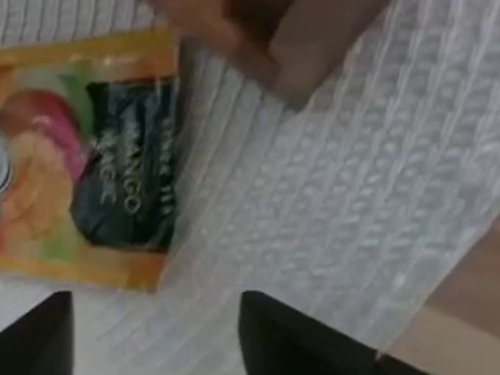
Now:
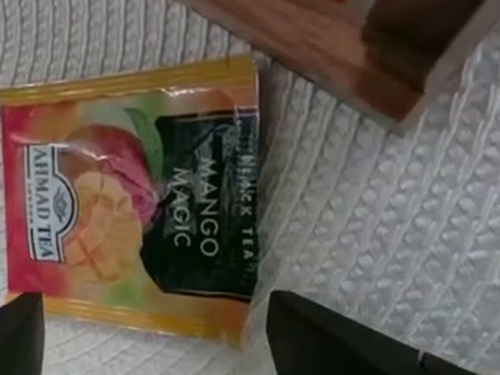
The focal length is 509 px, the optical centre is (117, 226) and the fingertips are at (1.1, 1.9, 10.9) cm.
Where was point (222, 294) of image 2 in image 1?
[143, 248]
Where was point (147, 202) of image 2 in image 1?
[77, 163]
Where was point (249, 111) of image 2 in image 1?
[169, 80]
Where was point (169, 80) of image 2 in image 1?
[99, 50]
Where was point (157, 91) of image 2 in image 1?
[87, 60]
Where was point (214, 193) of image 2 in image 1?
[137, 155]
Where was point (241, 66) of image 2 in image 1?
[163, 40]
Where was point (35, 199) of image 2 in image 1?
out of view
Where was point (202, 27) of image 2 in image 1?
[130, 2]
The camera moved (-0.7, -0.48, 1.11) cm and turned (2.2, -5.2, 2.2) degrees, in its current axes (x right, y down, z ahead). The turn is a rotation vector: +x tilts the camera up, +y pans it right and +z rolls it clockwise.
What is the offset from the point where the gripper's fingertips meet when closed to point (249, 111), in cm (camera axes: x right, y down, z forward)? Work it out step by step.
In image 1: (169, 80)
Lens distortion: small
With the camera's turn undone = (169, 80) rotated by (-2.2, 5.2, -2.2) degrees = (210, 96)
Shift in x = 210 - 249 = -39 px
Pixels from centre = 210 - 117 = 93 px
Depth = (focal length * move right - pixels from centre * move ahead) / shift = (509 * (-0.7) - 93 * 1.11) / (-39) = (-356.3 - 103.23) / (-39) = -459.53 / (-39) = 11.8 cm
Right of the camera = (x - centre x) * depth / focal length = (249 - 117) * 11.8 / 509 = 3.1 cm
Down from the camera = (y - centre y) * depth / focal length = (111 - 226) * 11.8 / 509 = -2.7 cm
Offset = (right, down, depth) - fingertips = (3.1, -2.7, 11.8) - (1.1, 1.9, 10.9) = (2.0, -4.6, 0.9) cm
Would closing now pinch that exact spot? no
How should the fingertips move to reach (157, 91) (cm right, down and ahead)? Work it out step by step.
In image 1: (87, 60)
Lens distortion: small
With the camera's turn undone = (87, 60) rotated by (-2.2, 5.2, -2.2) degrees = (127, 82)
Shift in x = 127 - 157 = -30 px
Pixels from centre = 127 - 117 = 10 px
Depth = (focal length * move right - pixels from centre * move ahead) / shift = (509 * (-0.7) - 10 * 1.11) / (-30) = (-356.3 - 11.1) / (-30) = -367.4 / (-30) = 12.2 cm
Right of the camera = (x - centre x) * depth / focal length = (157 - 117) * 12.2 / 509 = 1.0 cm
Down from the camera = (y - centre y) * depth / focal length = (91 - 226) * 12.2 / 509 = -3.2 cm
Offset = (right, down, depth) - fingertips = (1.0, -3.2, 12.2) - (1.1, 1.9, 10.9) = (-0.1, -5.1, 1.3) cm
Would closing now pinch that exact spot? no
